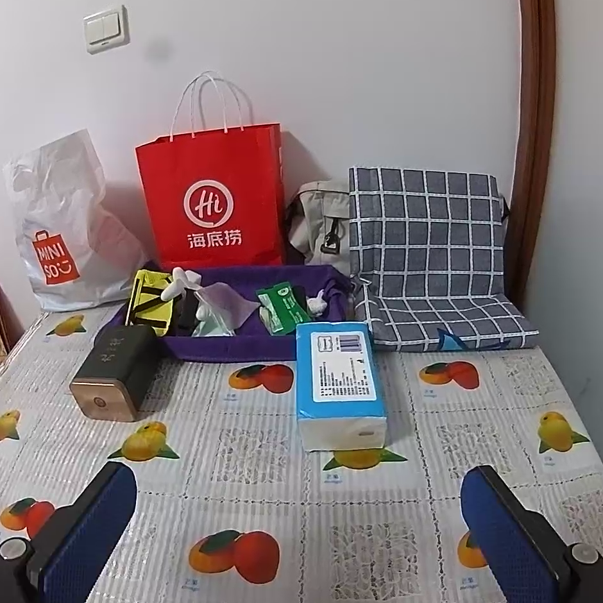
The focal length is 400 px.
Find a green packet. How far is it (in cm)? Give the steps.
Location: (282, 314)
Edge pixels: (261, 319), (295, 299)
Apparent span = sqrt((295 - 261)^2 + (319 - 299)^2) = 39 px
True span ≈ 5.8 cm
Distance from the camera = focal length * true span / apparent span = 400 * 5.8 / 39 = 59.5 cm
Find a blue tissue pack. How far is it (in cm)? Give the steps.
Location: (339, 403)
Edge pixels: (295, 387), (378, 384)
Apparent span = sqrt((378 - 295)^2 + (387 - 384)^2) = 83 px
True span ≈ 8.7 cm
Distance from the camera = focal length * true span / apparent span = 400 * 8.7 / 83 = 41.9 cm
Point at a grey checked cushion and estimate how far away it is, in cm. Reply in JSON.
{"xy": [424, 232], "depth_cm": 58.5}
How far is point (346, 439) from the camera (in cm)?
40.0
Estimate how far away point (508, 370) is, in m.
0.494
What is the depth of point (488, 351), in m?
0.526
